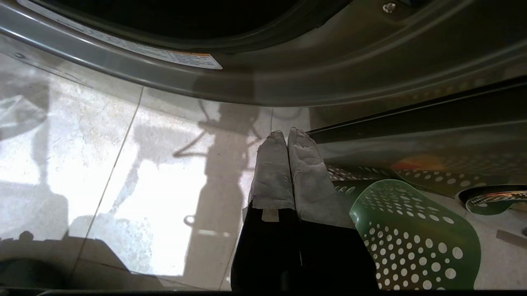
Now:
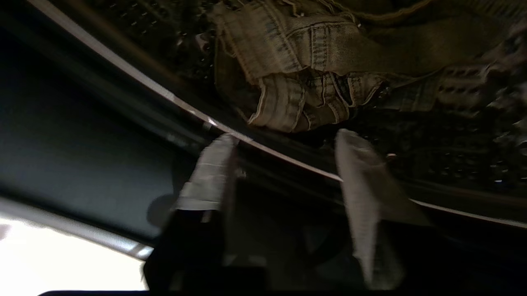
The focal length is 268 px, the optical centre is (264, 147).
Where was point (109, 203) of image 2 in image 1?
out of view
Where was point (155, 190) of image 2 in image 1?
out of view
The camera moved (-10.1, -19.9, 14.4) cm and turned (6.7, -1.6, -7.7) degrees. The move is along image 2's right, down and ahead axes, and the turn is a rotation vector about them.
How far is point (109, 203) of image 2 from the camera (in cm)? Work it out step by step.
Match in image 1: out of view, so can't triangulate
Estimated depth: about 12.1 cm
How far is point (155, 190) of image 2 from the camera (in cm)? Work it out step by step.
Match in image 1: out of view, so can't triangulate
Estimated depth: about 12.8 cm
